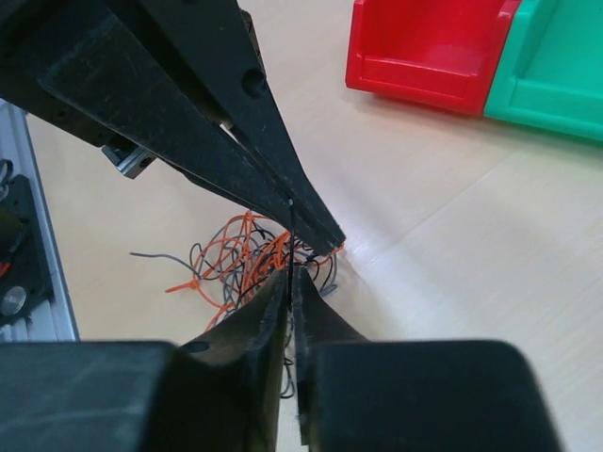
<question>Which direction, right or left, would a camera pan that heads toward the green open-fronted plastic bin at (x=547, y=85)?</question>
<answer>right</answer>
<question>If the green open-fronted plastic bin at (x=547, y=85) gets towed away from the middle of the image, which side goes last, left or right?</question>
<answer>left</answer>
